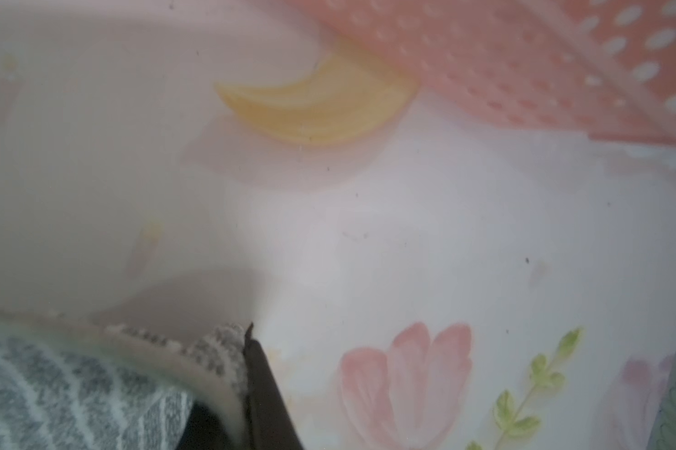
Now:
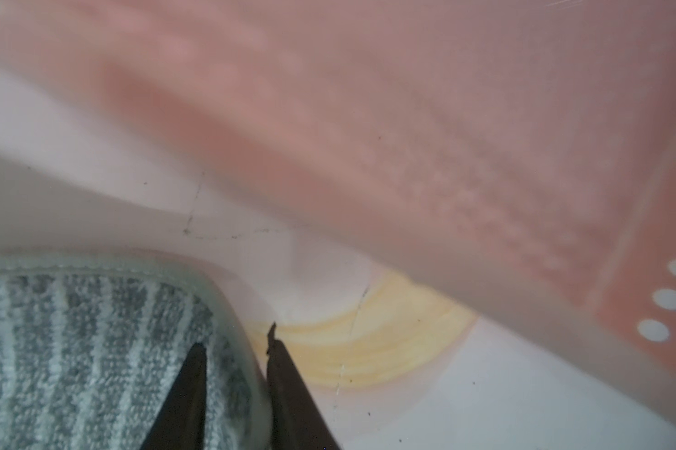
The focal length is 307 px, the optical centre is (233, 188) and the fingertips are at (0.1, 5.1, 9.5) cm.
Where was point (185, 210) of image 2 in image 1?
out of view
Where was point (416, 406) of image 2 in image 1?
[368, 167]
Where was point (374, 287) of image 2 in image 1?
[323, 61]
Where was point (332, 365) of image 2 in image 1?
[293, 124]
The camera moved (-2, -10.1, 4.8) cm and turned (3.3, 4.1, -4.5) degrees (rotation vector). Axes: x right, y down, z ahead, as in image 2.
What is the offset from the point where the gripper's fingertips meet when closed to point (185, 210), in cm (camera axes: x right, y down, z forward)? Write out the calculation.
In image 1: out of view, so can't triangulate
Depth by eye ≈ 11.9 cm
Right of the camera = (x - centre x) * depth / focal length = (185 - 233) * 11.9 / 307 = -1.9 cm
Down from the camera = (y - centre y) * depth / focal length = (210 - 188) * 11.9 / 307 = 0.9 cm
Offset = (right, down, depth) - fingertips = (-1.9, 0.9, 11.9) - (0.1, 5.1, 9.5) = (-2.0, -4.2, 2.4) cm
Between the fingers? no
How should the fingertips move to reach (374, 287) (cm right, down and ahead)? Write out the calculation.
In image 1: (323, 61)
Lens distortion: small, but non-square pixels can throw off triangulation
Depth by eye ≈ 14.5 cm
Right of the camera ≈ 6.7 cm
Down from the camera ≈ 4.3 cm
Offset = (right, down, depth) - fingertips = (6.7, 4.3, 14.5) - (0.1, 5.1, 9.5) = (6.6, -0.8, 5.0) cm
Between the fingers? no
